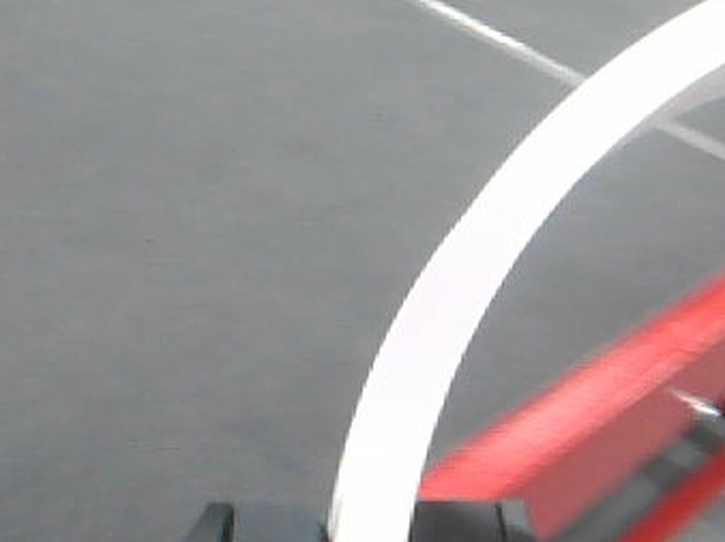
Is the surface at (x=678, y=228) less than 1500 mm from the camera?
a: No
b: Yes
b
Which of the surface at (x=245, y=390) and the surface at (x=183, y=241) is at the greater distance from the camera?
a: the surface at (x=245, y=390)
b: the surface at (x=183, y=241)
b
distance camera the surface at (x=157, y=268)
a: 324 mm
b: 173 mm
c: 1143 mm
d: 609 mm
d
